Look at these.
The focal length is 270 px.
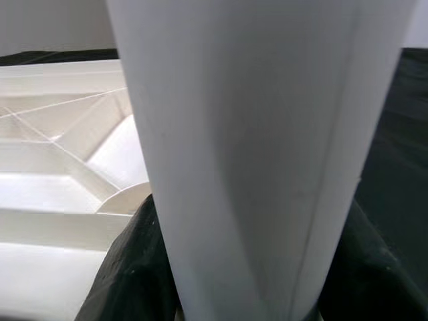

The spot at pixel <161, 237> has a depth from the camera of 6cm.
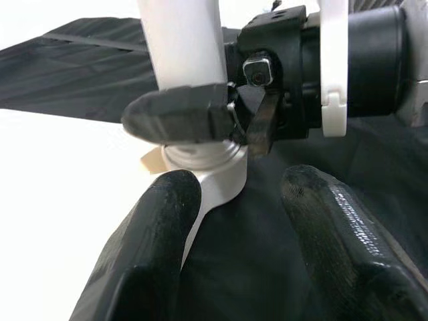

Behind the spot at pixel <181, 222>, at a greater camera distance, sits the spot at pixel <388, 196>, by 13cm.
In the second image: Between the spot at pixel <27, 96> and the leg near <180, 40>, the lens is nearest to the leg near <180, 40>.
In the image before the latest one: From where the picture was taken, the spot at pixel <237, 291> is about 6cm away.
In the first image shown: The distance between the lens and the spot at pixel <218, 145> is 5cm.
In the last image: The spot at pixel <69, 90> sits 36cm from the camera.
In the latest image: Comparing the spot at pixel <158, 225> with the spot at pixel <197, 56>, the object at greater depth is the spot at pixel <197, 56>.
